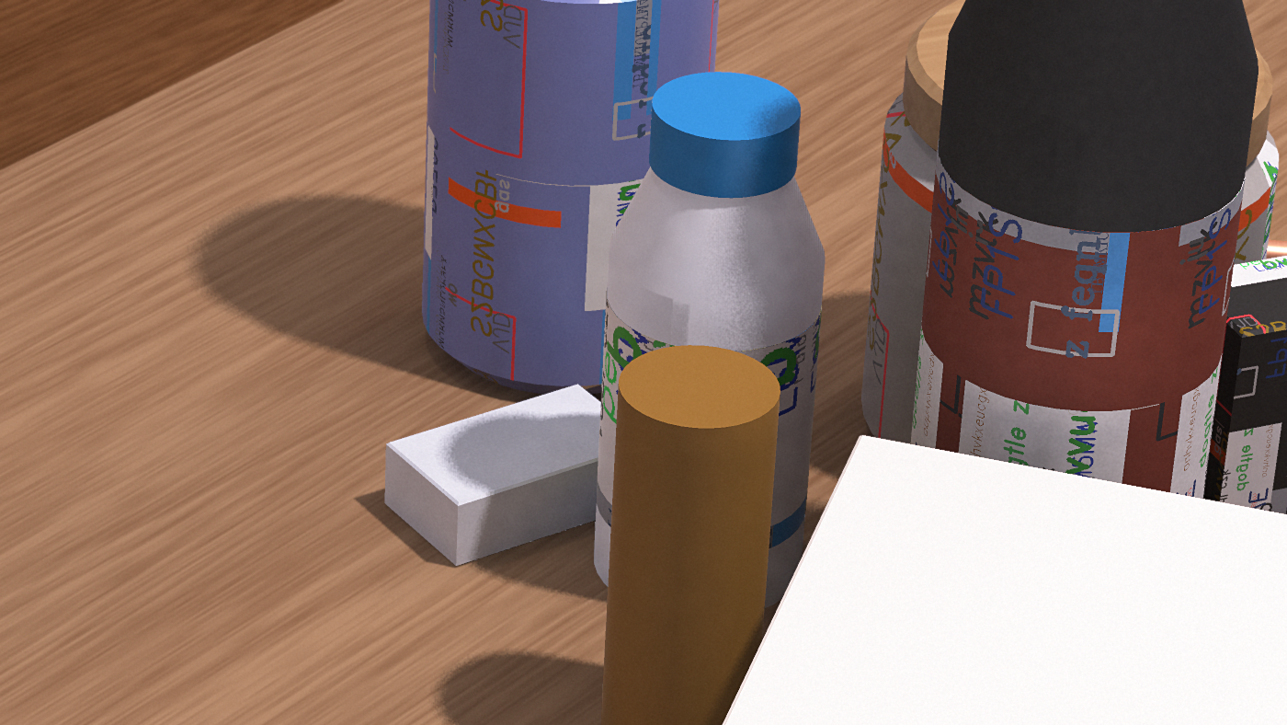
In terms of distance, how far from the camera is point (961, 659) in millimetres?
792

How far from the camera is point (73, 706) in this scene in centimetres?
88.9

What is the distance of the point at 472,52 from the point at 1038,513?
19.4cm

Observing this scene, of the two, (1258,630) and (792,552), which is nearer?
(1258,630)

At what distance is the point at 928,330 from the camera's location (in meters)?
0.877

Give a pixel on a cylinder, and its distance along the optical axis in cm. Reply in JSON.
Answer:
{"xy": [688, 534], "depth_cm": 85.2}

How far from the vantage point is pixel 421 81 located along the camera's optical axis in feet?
3.720

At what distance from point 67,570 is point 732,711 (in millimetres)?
208

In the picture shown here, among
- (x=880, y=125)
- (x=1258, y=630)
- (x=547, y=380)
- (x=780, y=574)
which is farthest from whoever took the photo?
(x=880, y=125)

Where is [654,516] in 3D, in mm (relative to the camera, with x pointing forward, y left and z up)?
(852, -2, -30)

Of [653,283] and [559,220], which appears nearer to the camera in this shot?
[653,283]

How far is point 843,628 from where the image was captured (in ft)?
2.619

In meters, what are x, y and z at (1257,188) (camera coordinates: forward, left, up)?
(0.942, -0.131, 0.037)

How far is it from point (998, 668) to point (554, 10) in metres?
0.220

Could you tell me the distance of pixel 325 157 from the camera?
1.096 meters

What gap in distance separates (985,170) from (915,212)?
100 millimetres

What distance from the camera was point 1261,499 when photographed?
3.037 ft

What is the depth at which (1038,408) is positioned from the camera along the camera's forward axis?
861 millimetres
